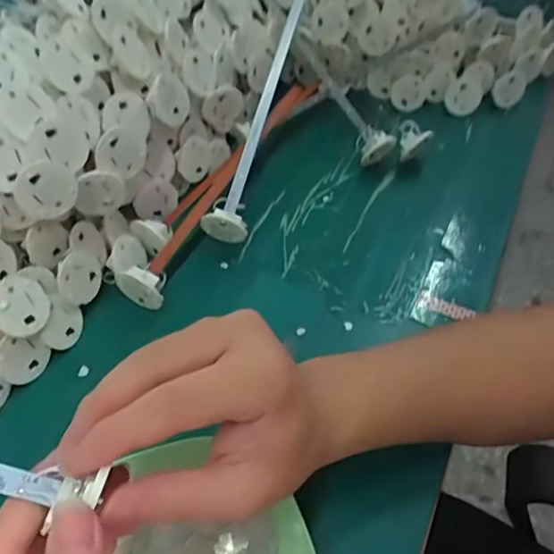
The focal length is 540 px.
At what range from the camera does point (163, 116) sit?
1.369 feet

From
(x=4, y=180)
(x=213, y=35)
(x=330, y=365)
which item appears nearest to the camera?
(x=330, y=365)

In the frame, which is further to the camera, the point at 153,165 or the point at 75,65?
the point at 153,165

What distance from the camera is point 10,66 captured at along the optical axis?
0.366 meters

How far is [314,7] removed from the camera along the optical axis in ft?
1.964

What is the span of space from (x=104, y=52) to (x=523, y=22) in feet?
1.539

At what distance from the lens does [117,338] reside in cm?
39.9

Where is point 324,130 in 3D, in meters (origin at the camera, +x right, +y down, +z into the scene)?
(0.052, -0.160, 0.594)

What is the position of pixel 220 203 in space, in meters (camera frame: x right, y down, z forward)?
(-0.048, -0.062, 0.454)

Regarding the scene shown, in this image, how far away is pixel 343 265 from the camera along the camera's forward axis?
44.8cm

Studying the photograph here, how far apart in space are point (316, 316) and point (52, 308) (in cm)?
19.0

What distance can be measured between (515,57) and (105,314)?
1.753ft

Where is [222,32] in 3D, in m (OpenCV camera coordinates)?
(-0.053, -0.237, 0.526)

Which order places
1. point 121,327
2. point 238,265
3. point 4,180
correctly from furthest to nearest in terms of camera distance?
1. point 238,265
2. point 121,327
3. point 4,180

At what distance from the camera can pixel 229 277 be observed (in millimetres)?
435

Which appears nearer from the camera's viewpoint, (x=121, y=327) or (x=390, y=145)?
(x=121, y=327)

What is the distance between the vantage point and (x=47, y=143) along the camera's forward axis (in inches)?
14.04

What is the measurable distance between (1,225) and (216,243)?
0.166 meters

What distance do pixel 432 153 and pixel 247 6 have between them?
24.7 centimetres

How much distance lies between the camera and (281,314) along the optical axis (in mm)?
410

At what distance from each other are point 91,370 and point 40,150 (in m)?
0.153

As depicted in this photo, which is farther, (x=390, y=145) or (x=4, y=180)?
(x=390, y=145)

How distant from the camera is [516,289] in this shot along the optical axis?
57.88 inches
